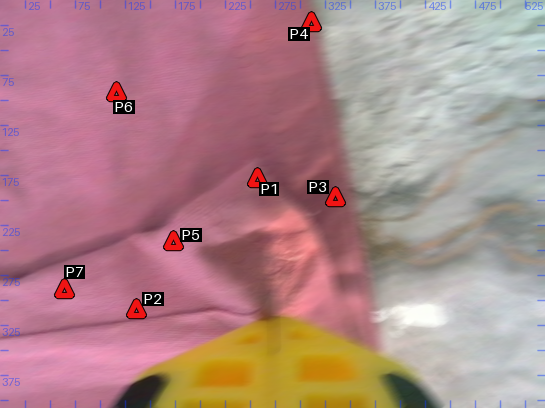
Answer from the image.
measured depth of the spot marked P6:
0.109 meters
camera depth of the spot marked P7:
0.126 meters
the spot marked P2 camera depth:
0.125 meters
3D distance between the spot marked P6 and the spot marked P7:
0.072 meters
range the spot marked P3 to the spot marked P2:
0.080 meters
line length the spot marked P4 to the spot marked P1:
0.046 meters
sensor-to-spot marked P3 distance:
0.106 meters
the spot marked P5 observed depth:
0.112 meters
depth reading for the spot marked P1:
0.106 meters
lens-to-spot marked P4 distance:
0.096 meters
